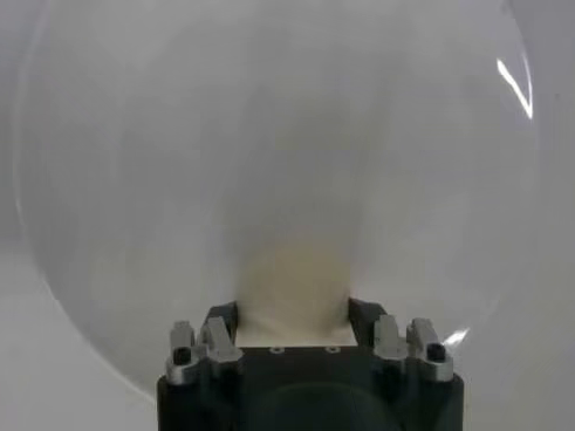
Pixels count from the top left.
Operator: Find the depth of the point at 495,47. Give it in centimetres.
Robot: 24.3 centimetres.
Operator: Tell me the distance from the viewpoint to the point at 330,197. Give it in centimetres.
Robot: 24.8 centimetres from the camera.
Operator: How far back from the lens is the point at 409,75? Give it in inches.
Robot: 9.8 inches.
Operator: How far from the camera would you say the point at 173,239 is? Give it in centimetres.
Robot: Looks like 22.4 centimetres.
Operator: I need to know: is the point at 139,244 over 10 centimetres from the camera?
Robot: yes
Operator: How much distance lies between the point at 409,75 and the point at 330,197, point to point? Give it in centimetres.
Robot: About 9.2 centimetres, straight-line.
